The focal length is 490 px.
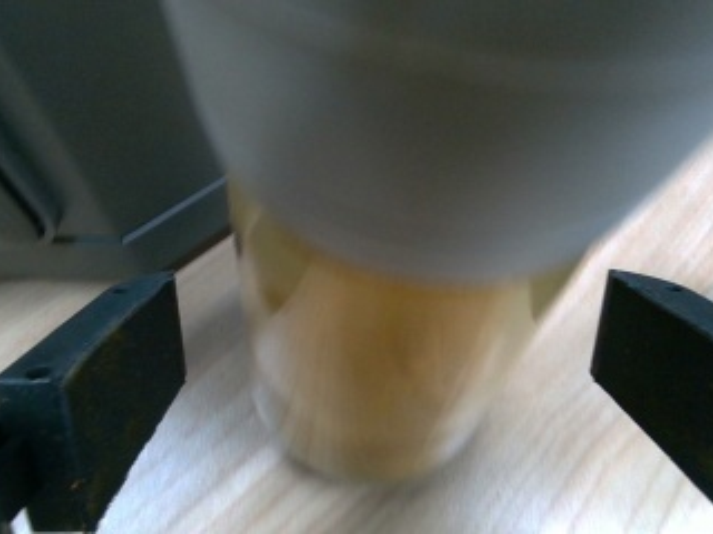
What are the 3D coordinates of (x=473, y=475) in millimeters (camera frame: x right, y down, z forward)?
(34, 61, 142)

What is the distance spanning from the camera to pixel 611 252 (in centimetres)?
18.9

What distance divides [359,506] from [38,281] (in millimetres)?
128

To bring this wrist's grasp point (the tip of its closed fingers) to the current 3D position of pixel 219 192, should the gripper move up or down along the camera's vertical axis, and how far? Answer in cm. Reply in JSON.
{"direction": "up", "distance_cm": 3.4}

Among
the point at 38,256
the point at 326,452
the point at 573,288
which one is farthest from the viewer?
the point at 573,288

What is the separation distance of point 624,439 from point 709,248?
0.303 ft

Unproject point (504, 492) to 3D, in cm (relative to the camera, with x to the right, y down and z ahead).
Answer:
(4.2, 6.5, 14.0)

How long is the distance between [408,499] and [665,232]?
0.15 m

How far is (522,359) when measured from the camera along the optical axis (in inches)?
6.47

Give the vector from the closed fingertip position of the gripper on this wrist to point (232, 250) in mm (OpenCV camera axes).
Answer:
(-52, -14, 64)

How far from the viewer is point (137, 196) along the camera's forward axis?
0.14m

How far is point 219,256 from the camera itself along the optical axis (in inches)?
6.89

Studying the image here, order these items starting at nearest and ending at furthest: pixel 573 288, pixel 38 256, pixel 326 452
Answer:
pixel 326 452, pixel 38 256, pixel 573 288

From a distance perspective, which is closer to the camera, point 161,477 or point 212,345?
point 161,477

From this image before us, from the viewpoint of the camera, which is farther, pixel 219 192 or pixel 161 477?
pixel 219 192

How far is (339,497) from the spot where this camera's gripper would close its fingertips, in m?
0.06

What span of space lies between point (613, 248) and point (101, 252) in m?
0.18

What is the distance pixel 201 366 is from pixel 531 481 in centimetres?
10.6

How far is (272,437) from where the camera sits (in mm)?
141

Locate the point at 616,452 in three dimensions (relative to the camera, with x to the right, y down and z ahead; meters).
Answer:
(0.079, 0.057, 0.149)

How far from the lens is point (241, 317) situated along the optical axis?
16.3cm

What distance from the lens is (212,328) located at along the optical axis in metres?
0.16

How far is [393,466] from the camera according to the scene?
0.13 m

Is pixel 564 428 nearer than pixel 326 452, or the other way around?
pixel 326 452

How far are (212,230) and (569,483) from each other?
143 millimetres

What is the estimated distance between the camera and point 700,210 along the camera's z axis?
204mm

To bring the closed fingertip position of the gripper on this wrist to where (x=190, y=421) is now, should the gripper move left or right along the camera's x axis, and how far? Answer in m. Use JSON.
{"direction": "left", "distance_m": 0.056}
